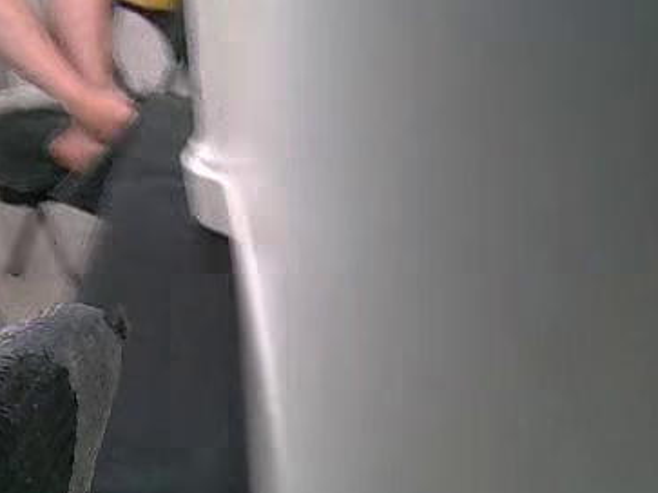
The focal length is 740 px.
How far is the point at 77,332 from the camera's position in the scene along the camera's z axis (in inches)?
3.25

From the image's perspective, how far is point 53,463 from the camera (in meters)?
0.073

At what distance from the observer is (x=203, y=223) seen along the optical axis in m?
0.376

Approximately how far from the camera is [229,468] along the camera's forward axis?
24.0cm
